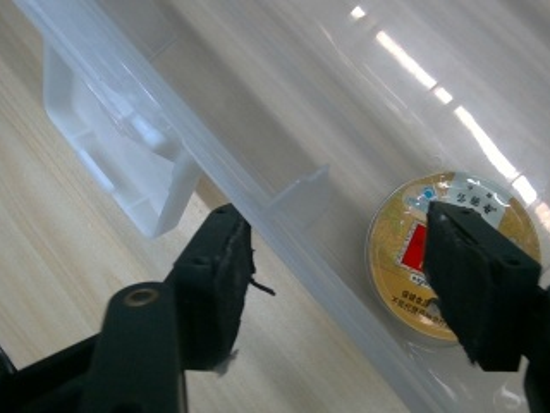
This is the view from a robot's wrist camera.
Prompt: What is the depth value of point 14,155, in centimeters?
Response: About 21.0 cm from the camera.

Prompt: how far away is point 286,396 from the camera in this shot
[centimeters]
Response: It's about 17.6 cm away.

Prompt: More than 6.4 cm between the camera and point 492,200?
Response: yep

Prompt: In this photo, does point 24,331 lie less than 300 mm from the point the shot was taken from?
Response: yep

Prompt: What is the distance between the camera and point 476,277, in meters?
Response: It's 0.074 m away.

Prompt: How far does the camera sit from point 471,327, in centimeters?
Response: Depth: 7.6 cm.

